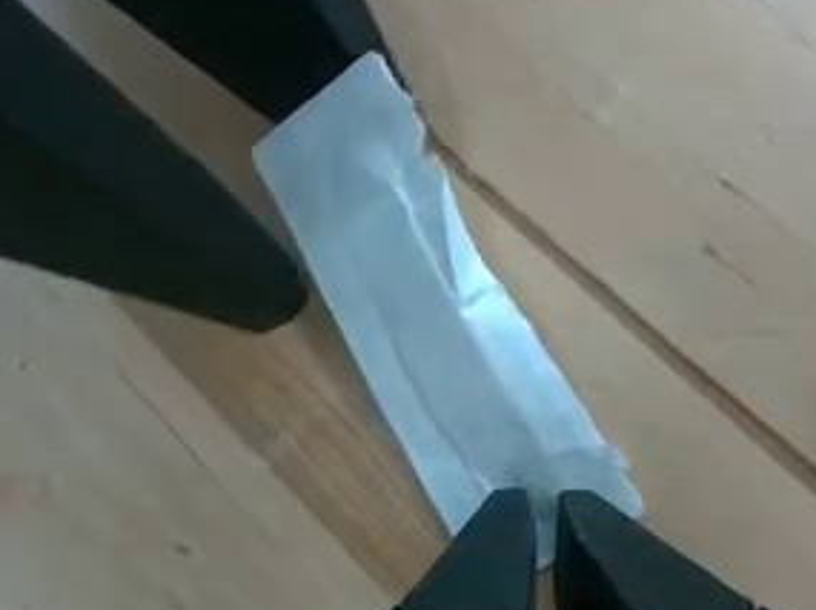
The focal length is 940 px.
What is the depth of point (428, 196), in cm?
10.1
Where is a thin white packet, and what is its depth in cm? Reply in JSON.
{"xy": [491, 419], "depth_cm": 9.7}
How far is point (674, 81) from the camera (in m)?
0.100
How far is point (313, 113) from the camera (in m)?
0.106
